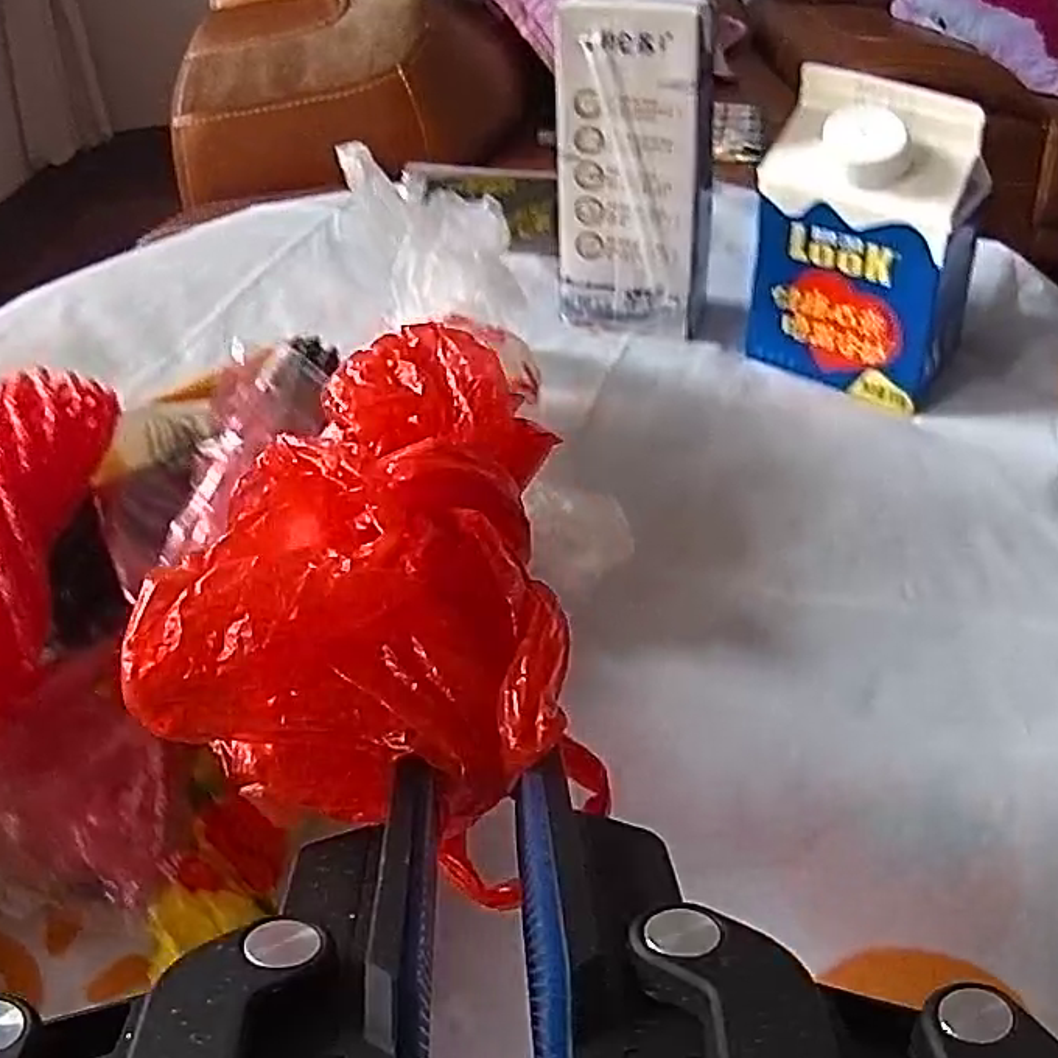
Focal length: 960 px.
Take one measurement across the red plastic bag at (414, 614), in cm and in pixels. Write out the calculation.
Real span ≈ 5.5 cm
Opposite edges: (251, 468), (558, 743)
Span in the image = √((558 − 251)² + (743 − 468)²) = 412 px
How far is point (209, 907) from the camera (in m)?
0.159
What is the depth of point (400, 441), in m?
0.139
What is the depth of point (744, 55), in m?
1.850
